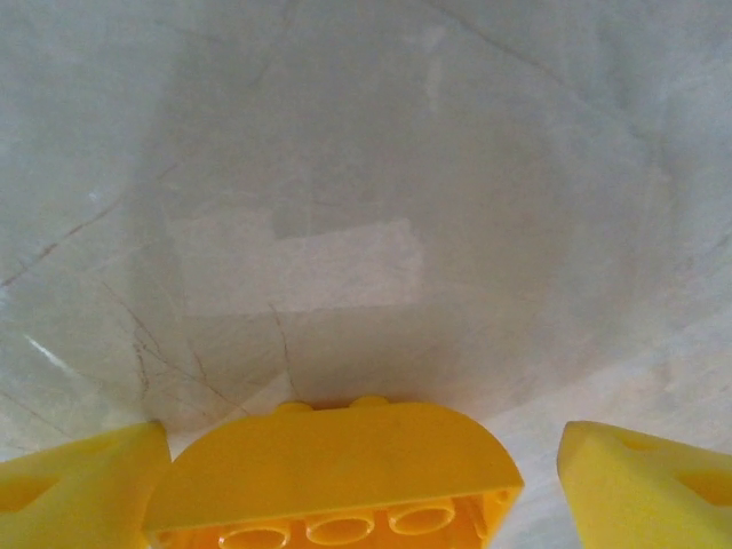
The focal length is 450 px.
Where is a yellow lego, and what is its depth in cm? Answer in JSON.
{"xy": [374, 474], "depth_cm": 7.8}
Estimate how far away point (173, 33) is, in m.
0.048
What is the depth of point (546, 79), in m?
0.056
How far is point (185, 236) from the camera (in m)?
0.064
